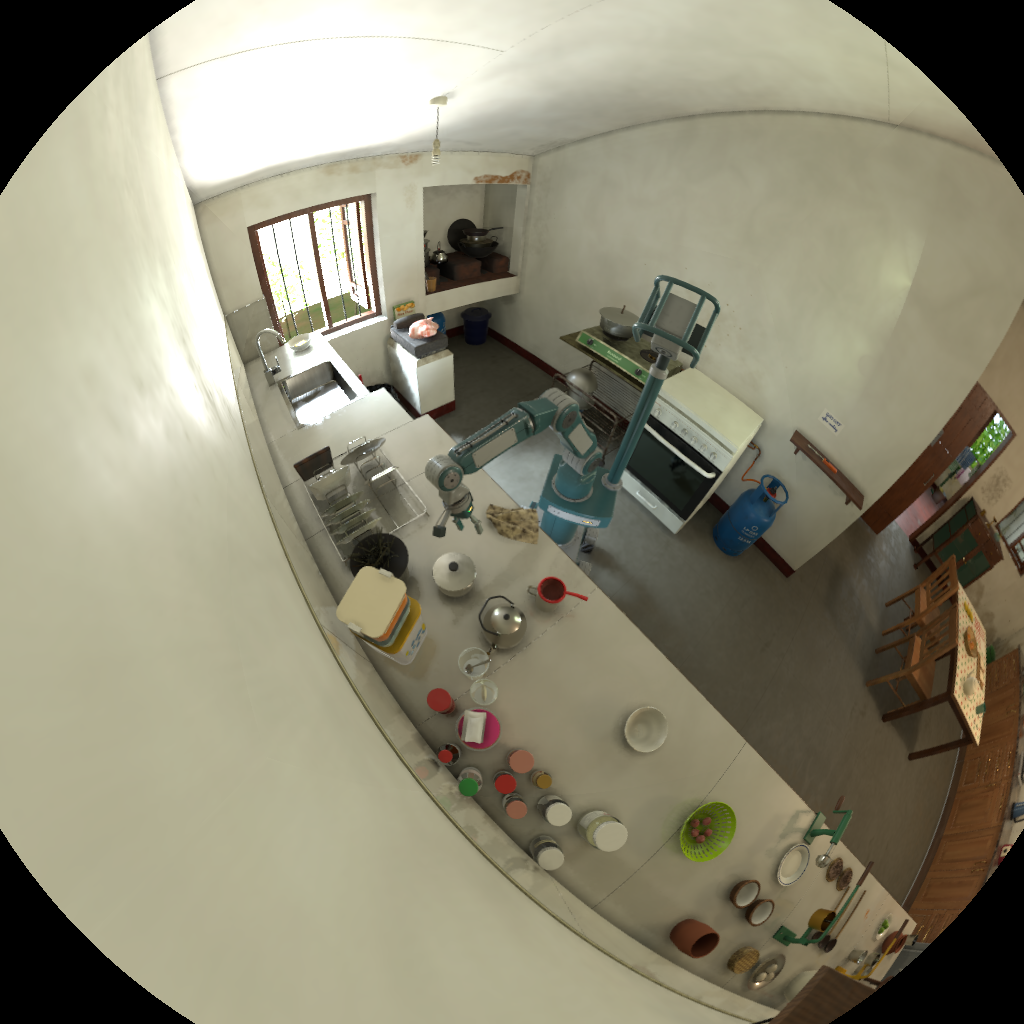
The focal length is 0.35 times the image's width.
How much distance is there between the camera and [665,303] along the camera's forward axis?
79.4cm

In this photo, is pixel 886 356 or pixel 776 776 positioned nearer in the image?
pixel 776 776

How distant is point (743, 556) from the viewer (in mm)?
2283

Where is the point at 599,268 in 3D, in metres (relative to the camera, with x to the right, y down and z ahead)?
(0.646, -1.799, 2.210)

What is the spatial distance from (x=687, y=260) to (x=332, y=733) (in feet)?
8.551

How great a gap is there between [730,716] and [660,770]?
1.258 meters

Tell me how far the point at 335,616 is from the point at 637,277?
2592 mm

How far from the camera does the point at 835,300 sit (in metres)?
1.114

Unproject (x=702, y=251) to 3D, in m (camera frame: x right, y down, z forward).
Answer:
(1.143, -1.563, 1.571)

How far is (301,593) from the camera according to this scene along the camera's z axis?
0.660m

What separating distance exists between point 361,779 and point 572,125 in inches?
115.69

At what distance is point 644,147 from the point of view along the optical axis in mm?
1327

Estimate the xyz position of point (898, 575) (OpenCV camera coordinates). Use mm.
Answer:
(4195, 689, 2276)

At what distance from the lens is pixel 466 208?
2518 mm

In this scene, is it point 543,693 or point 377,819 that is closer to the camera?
point 377,819

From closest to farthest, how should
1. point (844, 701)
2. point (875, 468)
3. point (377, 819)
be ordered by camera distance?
1. point (377, 819)
2. point (875, 468)
3. point (844, 701)

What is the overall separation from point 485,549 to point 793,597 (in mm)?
2436

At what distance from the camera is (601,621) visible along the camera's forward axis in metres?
1.089

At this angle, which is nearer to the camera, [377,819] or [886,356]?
[377,819]

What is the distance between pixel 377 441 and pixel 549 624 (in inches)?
34.49

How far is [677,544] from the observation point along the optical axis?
230.0 cm

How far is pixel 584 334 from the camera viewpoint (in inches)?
85.60

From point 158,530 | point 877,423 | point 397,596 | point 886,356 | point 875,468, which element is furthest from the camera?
point 875,468
